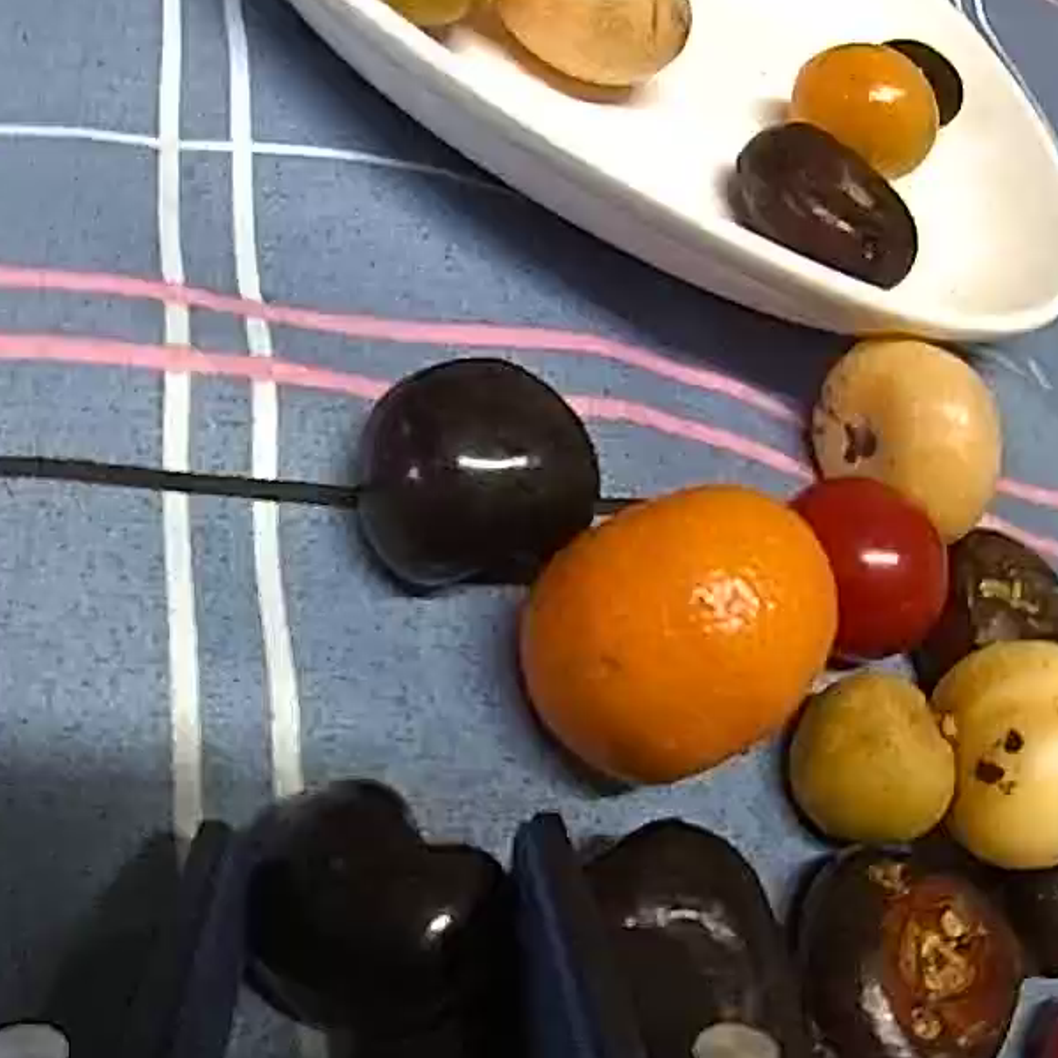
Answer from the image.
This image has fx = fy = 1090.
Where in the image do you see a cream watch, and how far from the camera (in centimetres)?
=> I can't answer that: there isn't a cream watch in the photo.
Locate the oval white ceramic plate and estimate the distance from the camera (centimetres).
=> (995, 285), 23.1 cm
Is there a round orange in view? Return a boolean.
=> true
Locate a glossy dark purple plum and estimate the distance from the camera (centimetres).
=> (368, 921), 11.5 cm
